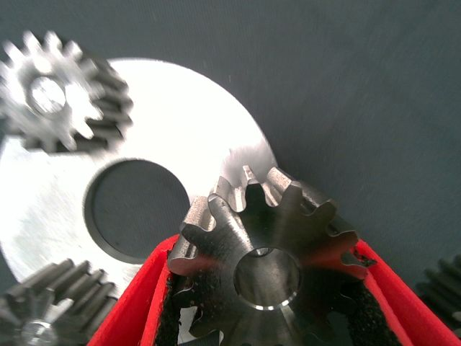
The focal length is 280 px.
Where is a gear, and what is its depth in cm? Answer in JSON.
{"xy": [264, 259], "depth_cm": 8.0}
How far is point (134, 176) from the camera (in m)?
0.130
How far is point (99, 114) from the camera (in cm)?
10.1
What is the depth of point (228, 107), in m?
0.124
